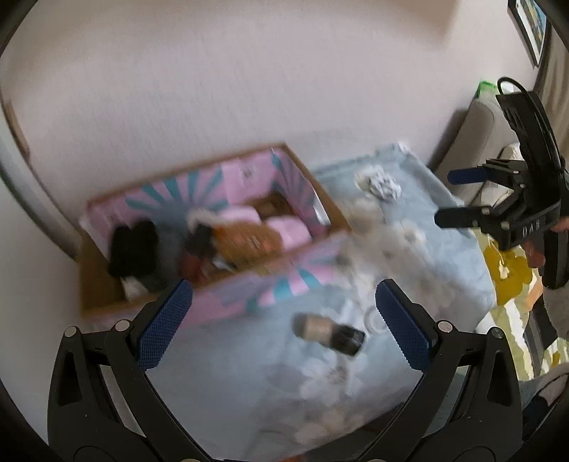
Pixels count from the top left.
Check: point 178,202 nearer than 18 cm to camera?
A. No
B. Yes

A

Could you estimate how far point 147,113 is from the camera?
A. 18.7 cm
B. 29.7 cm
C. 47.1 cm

A

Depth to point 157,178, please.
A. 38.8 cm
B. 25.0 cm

B

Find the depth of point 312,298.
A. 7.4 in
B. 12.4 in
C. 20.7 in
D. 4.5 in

B

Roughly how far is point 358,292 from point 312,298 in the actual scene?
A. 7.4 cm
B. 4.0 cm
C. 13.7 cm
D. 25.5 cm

A

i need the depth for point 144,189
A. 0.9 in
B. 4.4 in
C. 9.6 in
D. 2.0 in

C

